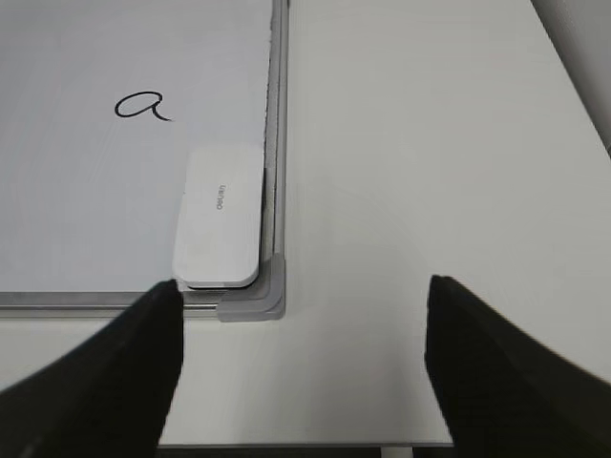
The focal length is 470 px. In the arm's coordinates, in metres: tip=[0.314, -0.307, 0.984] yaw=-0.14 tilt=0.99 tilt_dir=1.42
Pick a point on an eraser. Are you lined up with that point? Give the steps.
Eraser: pixel (221, 215)
Spot straight below the gripper: (293, 432)
Error right in the image ≈ -0.057 m
Error up in the image ≈ 0.154 m
Image right, in the arm's axes = (cos(yaw), sin(yaw)) = (cos(-0.14), sin(-0.14)) = (0.990, -0.140)
Image up, in the arm's axes = (-sin(yaw), cos(yaw)) = (0.140, 0.990)
Move = error right · image right + error up · image up = -0.057 · (0.990, -0.140) + 0.154 · (0.140, 0.990) = (-0.035, 0.160) m
Goal = tip + move = (0.314, -0.307) + (-0.035, 0.160) = (0.279, -0.147) m
Length of the move = √((-0.035)² + 0.160²) = 0.164 m
Lined up (within 0.02 m)? 0.164 ≥ 0.02, so no
